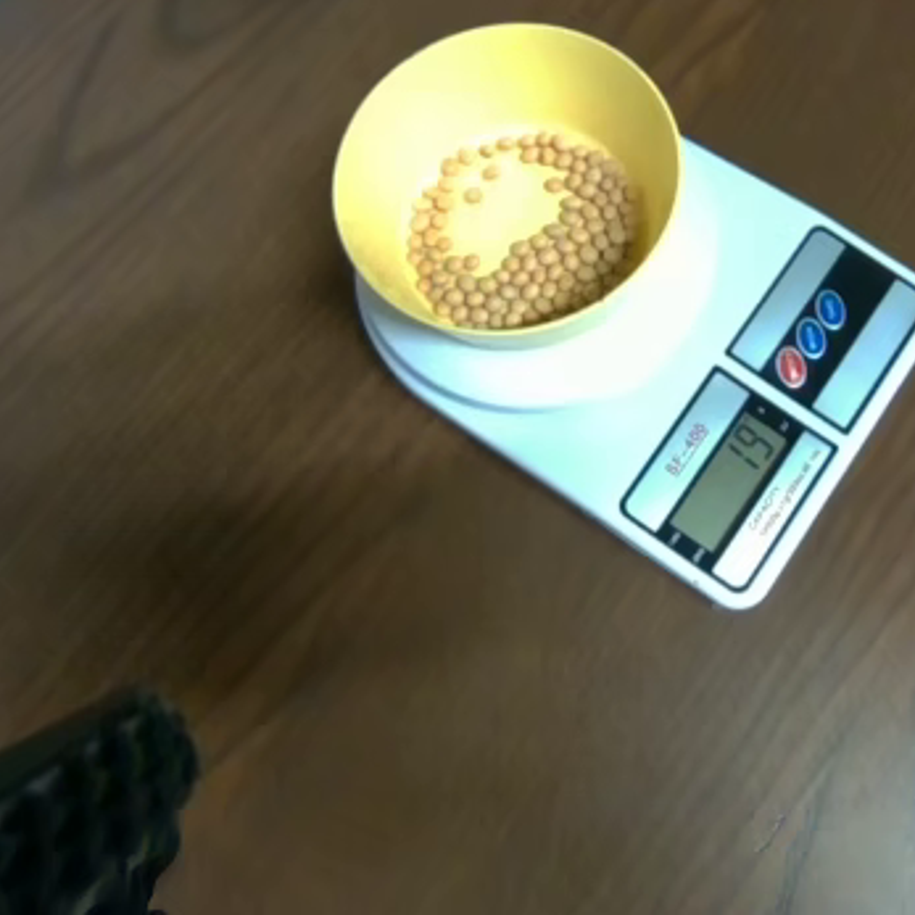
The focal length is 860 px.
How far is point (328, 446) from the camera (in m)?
0.352
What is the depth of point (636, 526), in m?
0.311
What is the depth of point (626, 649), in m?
0.319
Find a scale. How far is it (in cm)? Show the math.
Pixel: (689, 417)
Edge pixels: (536, 476), (740, 171)
Size in the image = √((740 − 536)² + (476 − 171)²) = 367 px
Physical size ≈ 15.0 cm
Distance = focal length × physical size / size in the image = 860 × 15.0 / 367 = 35.1 cm
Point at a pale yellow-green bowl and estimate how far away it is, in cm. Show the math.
Pixel: (507, 80)
Edge pixels: (333, 185), (678, 185)
Size in the image = 678 − 333 = 345 px
Physical size ≈ 11.9 cm
Distance = focal length × physical size / size in the image = 860 × 11.9 / 345 = 29.7 cm
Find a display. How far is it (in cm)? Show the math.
Pixel: (750, 454)
Edge pixels: (691, 536), (768, 425)
Size in the image = √((768 − 691)² + (536 − 425)²) = 135 px
Physical size ≈ 5.1 cm
Distance = focal length × physical size / size in the image = 860 × 5.1 / 135 = 32.5 cm
